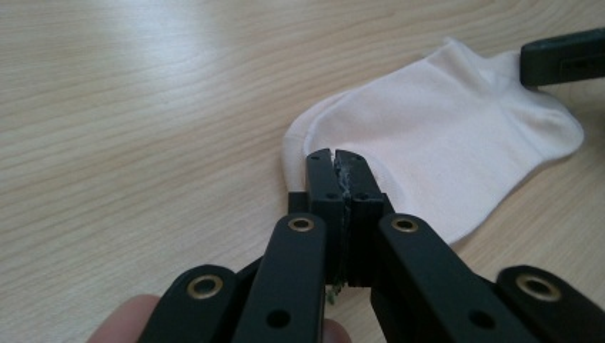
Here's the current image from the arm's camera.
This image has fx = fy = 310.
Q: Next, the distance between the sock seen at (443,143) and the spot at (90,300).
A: 164 millimeters
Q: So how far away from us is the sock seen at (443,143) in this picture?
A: 162 millimeters
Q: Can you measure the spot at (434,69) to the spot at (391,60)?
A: 31 millimeters
